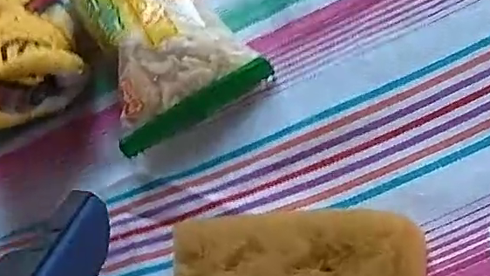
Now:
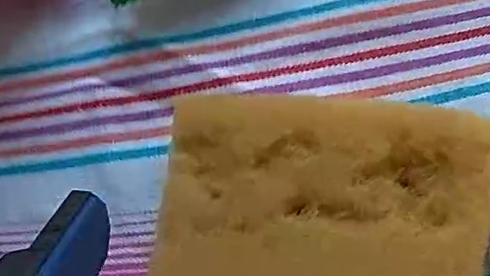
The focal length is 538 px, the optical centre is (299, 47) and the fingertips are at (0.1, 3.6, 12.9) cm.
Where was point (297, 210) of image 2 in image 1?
out of view
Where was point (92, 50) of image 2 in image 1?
[121, 192]
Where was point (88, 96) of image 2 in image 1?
[124, 228]
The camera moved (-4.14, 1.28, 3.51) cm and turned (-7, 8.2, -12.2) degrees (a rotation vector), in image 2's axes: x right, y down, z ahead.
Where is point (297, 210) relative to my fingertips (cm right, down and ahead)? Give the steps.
Same point in image 1: out of view, so can't triangulate
Depth: about 9.7 cm
Right of the camera = (x - centre x) * depth / focal length = (297 - 299) * 9.7 / 538 = 0.0 cm
Down from the camera = (y - centre y) * depth / focal length = (210 - 47) * 9.7 / 538 = 2.9 cm
From the fingertips = (right, down, depth) - fingertips = (0.0, 2.9, 9.7) - (0.1, 3.6, 12.9) = (-0.1, -0.7, -3.2) cm
Between the fingers? maybe
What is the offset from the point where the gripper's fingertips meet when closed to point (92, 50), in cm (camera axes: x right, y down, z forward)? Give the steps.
Same point in image 1: (121, 192)
Lens distortion: too large to triangulate
Depth: about 14.7 cm
Right of the camera: about -5.9 cm
Down from the camera: about 0.1 cm
From the fingertips = (right, down, depth) - fingertips = (-5.9, 0.1, 14.7) - (0.1, 3.6, 12.9) = (-6.0, -3.5, 1.8) cm
Between the fingers? no
